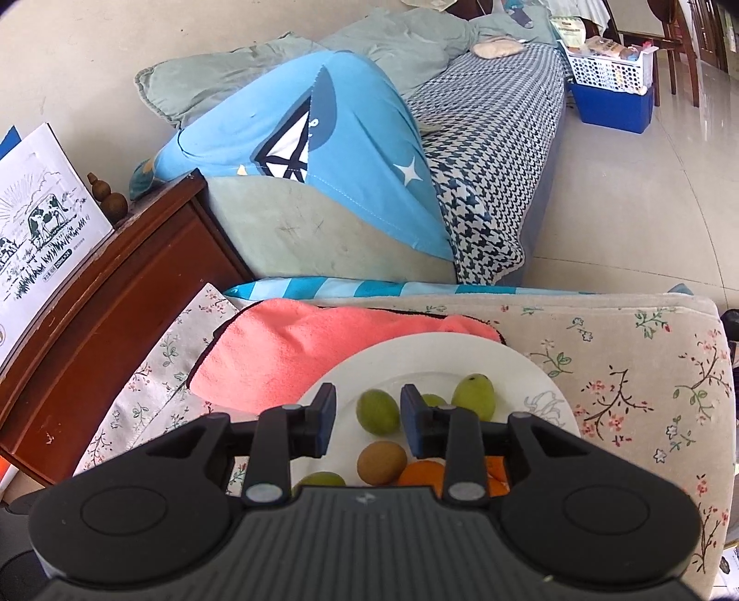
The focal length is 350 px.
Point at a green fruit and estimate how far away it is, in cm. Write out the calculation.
Location: (378, 414)
Endpoints: (378, 389), (378, 435)
Size in the image = 435 − 389 = 46 px
Physical size ≈ 3.0 cm
Distance from the camera = focal length × physical size / size in the image = 350 × 3.0 / 46 = 22.8 cm
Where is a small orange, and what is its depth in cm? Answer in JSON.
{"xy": [424, 472], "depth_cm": 17.1}
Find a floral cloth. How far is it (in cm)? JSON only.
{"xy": [640, 368], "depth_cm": 18.1}
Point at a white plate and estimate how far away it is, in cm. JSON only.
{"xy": [432, 362], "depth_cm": 24.3}
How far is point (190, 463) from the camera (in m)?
0.061
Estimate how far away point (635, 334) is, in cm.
19.9
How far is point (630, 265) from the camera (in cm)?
61.4
